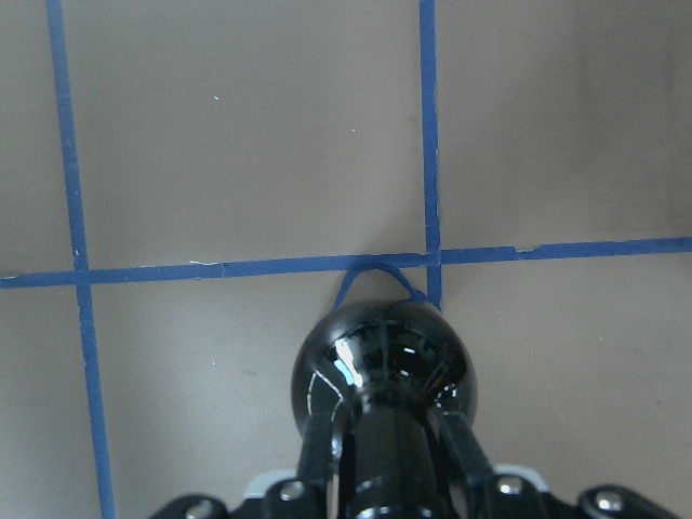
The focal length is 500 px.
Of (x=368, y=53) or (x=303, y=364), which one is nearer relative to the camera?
(x=303, y=364)

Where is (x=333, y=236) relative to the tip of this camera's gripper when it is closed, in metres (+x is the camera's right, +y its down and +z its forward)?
(-0.023, -0.074, 0.178)

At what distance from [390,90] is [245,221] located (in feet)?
0.424

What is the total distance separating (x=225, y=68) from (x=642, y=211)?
29.1 cm

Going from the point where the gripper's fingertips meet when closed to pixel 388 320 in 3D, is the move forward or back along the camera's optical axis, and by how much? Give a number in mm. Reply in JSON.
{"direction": "forward", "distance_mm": 29}

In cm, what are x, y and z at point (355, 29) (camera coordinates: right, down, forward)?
(0.2, -14.6, 32.2)

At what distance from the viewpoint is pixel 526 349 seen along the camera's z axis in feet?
1.127

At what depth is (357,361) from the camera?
17.8 cm

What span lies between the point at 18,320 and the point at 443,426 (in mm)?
333

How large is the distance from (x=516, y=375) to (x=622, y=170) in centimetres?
15.5

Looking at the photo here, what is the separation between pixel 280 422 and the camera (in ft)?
1.157

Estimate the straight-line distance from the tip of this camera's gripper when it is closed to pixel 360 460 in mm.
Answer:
36

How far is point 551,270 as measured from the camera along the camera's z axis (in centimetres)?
33.7

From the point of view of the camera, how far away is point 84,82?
12.96 inches

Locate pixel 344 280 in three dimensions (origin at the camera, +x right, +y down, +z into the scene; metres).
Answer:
(-0.005, 0.017, 0.340)

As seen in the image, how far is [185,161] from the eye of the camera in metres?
0.334

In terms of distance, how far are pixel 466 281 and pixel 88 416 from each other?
11.17 inches

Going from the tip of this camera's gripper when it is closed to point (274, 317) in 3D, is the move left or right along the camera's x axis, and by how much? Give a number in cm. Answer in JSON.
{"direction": "left", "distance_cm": 6.5}

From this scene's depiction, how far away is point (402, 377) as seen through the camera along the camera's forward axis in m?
0.171

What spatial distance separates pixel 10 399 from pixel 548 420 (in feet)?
1.254

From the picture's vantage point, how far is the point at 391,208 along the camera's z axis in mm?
334

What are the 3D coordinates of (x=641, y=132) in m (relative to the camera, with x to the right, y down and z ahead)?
(0.189, -0.081, 0.326)

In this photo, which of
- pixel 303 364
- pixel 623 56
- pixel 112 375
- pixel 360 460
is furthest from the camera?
pixel 112 375

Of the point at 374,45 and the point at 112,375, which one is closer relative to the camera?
the point at 374,45

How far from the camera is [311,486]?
11.2 centimetres

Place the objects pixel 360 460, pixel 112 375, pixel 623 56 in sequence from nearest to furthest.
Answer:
pixel 360 460
pixel 623 56
pixel 112 375

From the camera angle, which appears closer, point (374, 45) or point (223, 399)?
point (374, 45)
